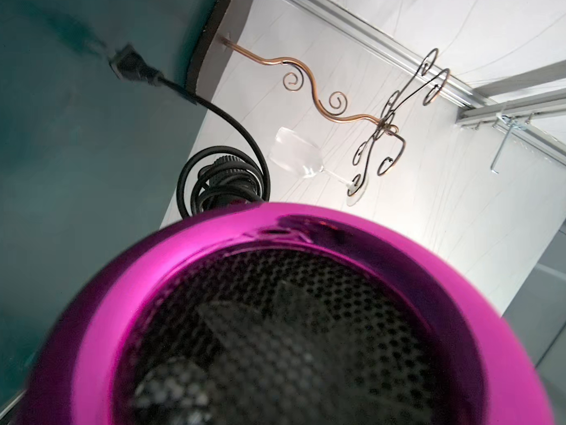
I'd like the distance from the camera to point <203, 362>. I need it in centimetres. about 7.1 centimetres
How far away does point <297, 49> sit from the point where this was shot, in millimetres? about 651 millimetres
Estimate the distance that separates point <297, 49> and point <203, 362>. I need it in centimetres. about 70.4 centimetres
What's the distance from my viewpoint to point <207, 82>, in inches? about 18.1 inches
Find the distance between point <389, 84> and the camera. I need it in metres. about 0.677 metres
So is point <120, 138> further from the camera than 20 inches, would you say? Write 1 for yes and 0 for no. 0
